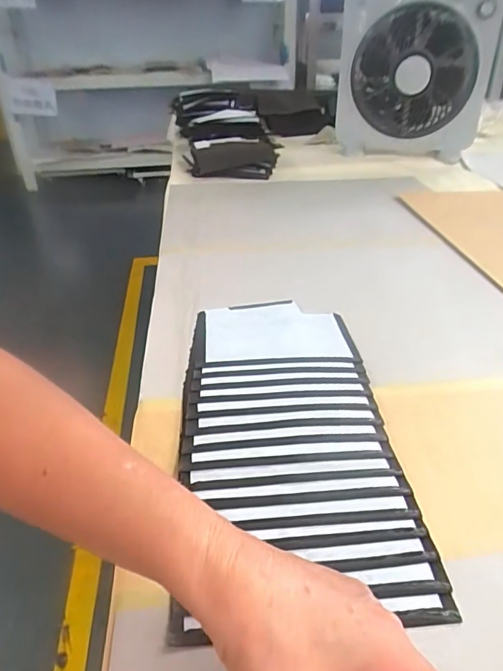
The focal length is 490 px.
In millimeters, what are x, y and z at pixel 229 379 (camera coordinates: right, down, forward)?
(-21, 42, 465)

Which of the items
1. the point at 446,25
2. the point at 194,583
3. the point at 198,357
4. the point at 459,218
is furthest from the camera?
the point at 446,25

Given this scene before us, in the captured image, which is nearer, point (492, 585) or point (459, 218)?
point (492, 585)

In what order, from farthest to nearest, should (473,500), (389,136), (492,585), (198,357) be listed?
(389,136) > (198,357) > (473,500) > (492,585)

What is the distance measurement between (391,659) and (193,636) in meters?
0.123

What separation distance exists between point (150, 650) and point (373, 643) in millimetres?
138

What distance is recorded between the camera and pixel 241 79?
225.2 centimetres

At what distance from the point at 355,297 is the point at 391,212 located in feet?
0.465

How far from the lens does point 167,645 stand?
0.913 feet

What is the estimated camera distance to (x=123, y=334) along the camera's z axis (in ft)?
7.376

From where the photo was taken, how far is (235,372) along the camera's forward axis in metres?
0.474

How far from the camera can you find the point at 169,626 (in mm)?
285

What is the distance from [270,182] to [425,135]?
0.350 metres

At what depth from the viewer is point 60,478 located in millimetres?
225

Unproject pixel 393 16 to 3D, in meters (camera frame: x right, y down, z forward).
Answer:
(0.269, -0.604, 0.921)

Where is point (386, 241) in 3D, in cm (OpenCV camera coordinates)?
(20.3, -14.2, 73.3)

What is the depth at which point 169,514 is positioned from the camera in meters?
0.214

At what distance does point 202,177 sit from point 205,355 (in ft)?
2.120

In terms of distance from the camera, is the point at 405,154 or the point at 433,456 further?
the point at 405,154

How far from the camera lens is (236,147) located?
3.372ft

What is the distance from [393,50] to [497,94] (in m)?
0.528

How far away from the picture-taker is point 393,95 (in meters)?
1.026

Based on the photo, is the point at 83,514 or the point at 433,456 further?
the point at 433,456
